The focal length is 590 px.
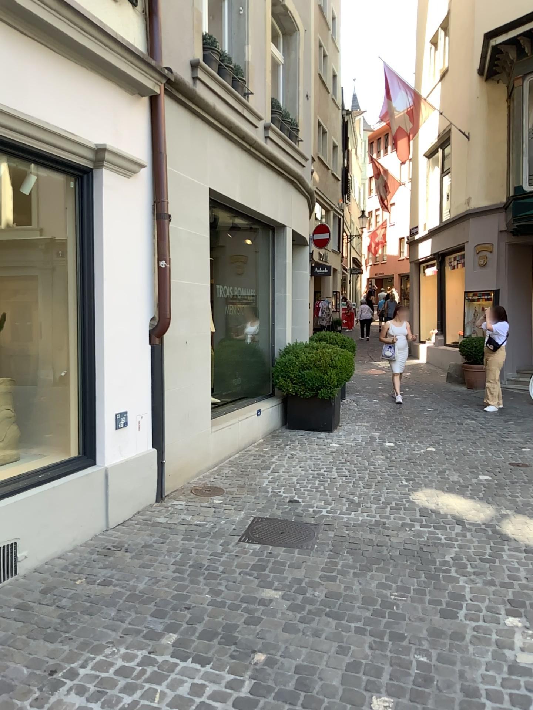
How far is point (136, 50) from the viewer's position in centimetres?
414

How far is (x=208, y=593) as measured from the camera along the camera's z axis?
3.23 meters

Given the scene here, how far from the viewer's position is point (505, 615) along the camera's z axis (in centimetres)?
307

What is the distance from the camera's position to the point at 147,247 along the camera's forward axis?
4.64 m

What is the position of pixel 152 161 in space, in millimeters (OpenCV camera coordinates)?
(-895, -1496, 4598)

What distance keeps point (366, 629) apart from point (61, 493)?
6.58 feet

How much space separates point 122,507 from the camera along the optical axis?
432 cm

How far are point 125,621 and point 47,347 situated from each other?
2383 millimetres

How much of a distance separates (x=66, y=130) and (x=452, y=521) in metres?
3.78

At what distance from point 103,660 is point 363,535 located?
6.74 ft

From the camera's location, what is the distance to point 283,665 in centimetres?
261

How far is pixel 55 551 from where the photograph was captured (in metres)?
3.66

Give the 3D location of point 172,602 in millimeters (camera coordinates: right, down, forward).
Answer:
(-506, 1321, 3133)

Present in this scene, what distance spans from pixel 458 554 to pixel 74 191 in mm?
3550

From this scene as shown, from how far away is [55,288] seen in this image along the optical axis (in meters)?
4.59

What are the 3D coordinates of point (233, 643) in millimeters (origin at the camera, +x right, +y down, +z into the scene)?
(-161, 1363, 2768)

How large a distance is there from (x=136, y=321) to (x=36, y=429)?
1.19 m

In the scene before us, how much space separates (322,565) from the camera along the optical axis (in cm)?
362
